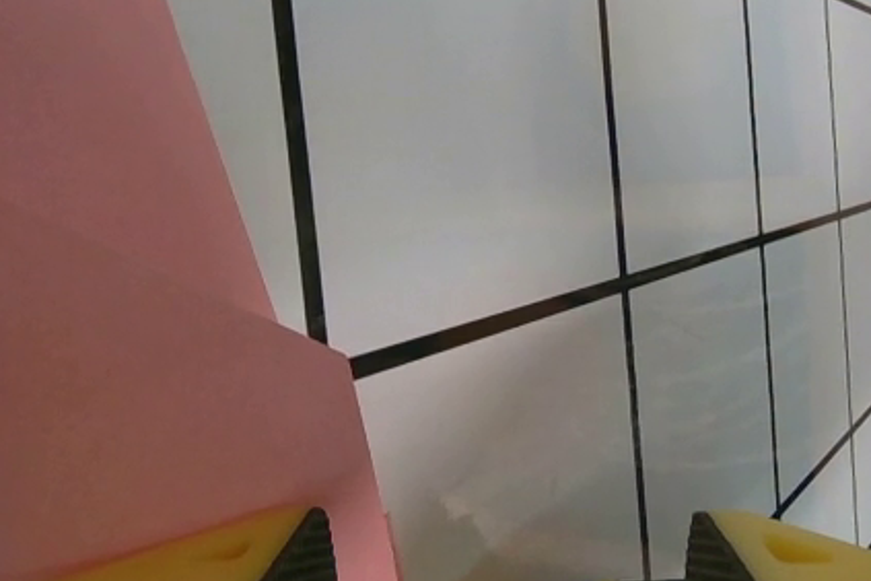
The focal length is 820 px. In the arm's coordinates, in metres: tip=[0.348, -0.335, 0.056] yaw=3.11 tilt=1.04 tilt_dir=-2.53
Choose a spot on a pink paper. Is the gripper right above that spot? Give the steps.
Pink paper: at (29, 266)
Where the gripper would land: (259, 494)
Gap right in the image ≈ -0.041 m
Gap up in the image ≈ 0.031 m
Image right, in the arm's axes = (cos(yaw), sin(yaw)) = (cos(3.11), sin(3.11)) = (-1.000, 0.032)
Image up, in the arm's axes = (-sin(yaw), cos(yaw)) = (-0.032, -1.000)
Move = gap right × image right + gap up × image up = -0.041 × (-1.000, 0.032) + 0.031 × (-0.032, -1.000) = (0.040, -0.032) m
Target = tip + move = (0.348, -0.335) + (0.040, -0.032) = (0.388, -0.367) m
Length of the move = √(0.040² + (-0.032)²) = 0.051 m
Lined up (within 0.02 m)? 0.051 ≥ 0.02, so no
